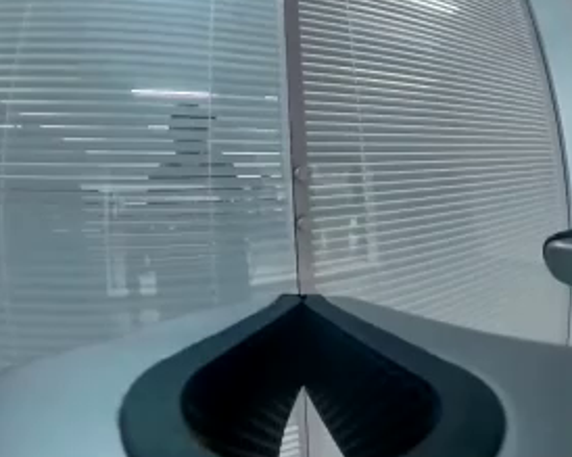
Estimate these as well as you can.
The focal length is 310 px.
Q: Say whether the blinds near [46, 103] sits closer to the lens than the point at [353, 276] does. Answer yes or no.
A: Yes
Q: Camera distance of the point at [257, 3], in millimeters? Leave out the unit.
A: 549
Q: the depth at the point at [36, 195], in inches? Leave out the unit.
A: 18.5
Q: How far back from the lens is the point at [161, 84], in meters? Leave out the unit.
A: 0.517
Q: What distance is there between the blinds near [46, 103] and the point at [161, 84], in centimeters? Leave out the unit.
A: 21.3
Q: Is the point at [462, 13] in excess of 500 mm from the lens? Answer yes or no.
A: Yes
